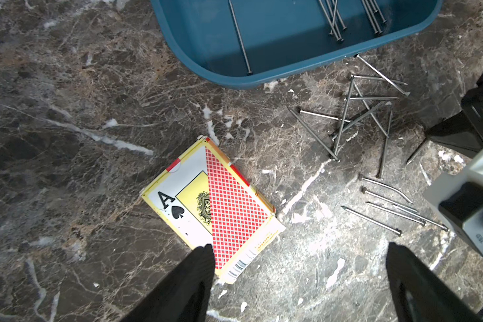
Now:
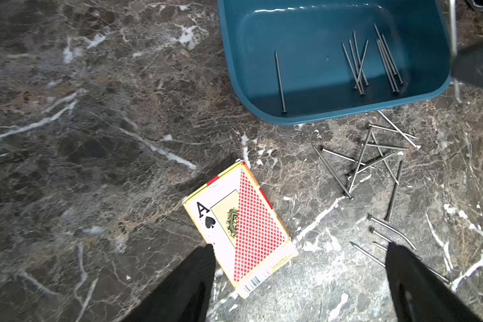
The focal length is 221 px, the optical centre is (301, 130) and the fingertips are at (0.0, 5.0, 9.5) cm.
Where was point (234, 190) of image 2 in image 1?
[200, 172]
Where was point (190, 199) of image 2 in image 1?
[149, 190]
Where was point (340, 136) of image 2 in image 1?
[320, 93]
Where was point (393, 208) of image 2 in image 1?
[385, 164]
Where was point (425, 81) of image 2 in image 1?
[409, 14]
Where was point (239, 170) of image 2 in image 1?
[203, 148]
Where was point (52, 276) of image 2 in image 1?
[4, 299]
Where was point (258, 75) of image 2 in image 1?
[210, 32]
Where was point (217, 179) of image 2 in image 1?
[178, 162]
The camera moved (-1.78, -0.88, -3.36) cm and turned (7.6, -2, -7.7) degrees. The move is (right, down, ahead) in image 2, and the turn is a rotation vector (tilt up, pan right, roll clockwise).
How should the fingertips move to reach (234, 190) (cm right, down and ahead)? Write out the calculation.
Same point in image 1: (200, 172)
Lens distortion: small
With the camera's turn undone = (200, 172) rotated by (-7.6, 2, 7.7) degrees = (200, 188)
Disparity in x = 200 - 234 = -34 px
Pixels from centre = 200 - 301 = -101 px
Depth = (focal length * move right - pixels from centre * move ahead) / disparity = (221 * (-1.78) - (-101) * (-3.36)) / (-34) = (-393.38 - 339.36) / (-34) = -732.74 / (-34) = 21.6 cm
Right of the camera ≈ -6.5 cm
Down from the camera ≈ 5.5 cm
From the fingertips = (right, down, depth) - fingertips = (-6.5, 5.5, 21.6) - (0.0, 5.0, 9.5) = (-6.5, 0.5, 12.1) cm
Would the fingertips close on that exact spot? no
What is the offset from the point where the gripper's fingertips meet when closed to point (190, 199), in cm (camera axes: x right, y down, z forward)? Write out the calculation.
Same point in image 1: (149, 190)
Lens distortion: small
With the camera's turn undone = (149, 190) rotated by (-7.6, 2, 7.7) degrees = (146, 200)
Disparity in x = 146 - 190 = -44 px
Pixels from centre = 146 - 301 = -155 px
Depth = (focal length * move right - pixels from centre * move ahead) / disparity = (221 * (-1.78) - (-155) * (-3.36)) / (-44) = (-393.38 - 520.8) / (-44) = -914.18 / (-44) = 20.8 cm
Right of the camera ≈ -10.4 cm
Down from the camera ≈ 6.1 cm
From the fingertips = (right, down, depth) - fingertips = (-10.4, 6.1, 20.8) - (0.0, 5.0, 9.5) = (-10.4, 1.1, 11.3) cm
Would the fingertips close on that exact spot? no
